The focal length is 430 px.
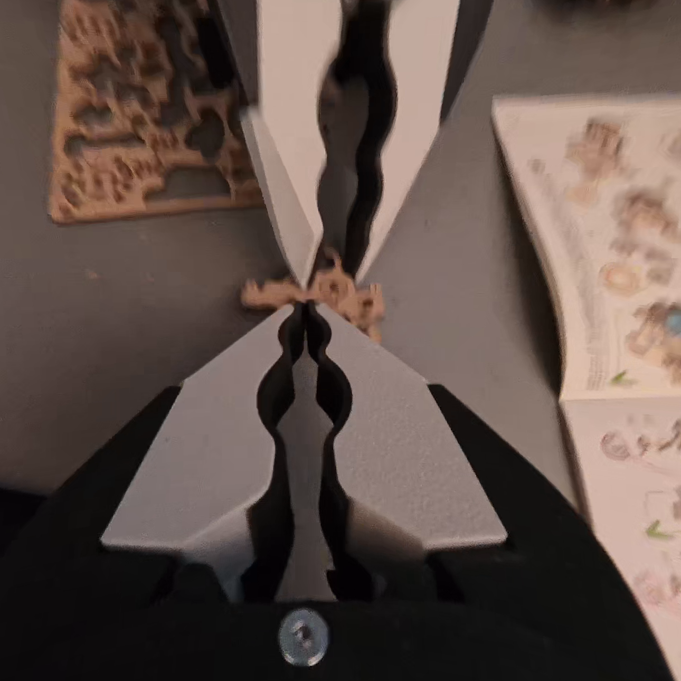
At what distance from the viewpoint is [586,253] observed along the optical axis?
0.18 meters

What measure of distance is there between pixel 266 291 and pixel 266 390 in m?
0.08

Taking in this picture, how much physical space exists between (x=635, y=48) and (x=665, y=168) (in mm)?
85

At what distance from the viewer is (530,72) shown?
229 mm

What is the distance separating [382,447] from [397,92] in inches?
4.63

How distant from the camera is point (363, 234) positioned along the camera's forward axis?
6.15 inches

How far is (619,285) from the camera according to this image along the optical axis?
174 millimetres

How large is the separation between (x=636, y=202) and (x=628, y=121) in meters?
0.06

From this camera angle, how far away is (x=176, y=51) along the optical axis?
0.697 ft

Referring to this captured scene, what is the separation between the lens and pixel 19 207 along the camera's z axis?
17.7cm

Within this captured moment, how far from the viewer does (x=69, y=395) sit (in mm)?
155

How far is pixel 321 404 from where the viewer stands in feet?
0.37

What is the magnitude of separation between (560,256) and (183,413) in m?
0.16

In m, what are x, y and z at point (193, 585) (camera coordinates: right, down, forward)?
(-0.020, 0.034, 0.057)

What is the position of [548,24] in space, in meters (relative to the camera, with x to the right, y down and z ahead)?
(0.112, -0.172, 0.241)

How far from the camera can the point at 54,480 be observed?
0.14m

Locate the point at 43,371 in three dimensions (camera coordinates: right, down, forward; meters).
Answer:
(-0.116, 0.012, 0.157)

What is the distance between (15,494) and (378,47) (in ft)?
0.62
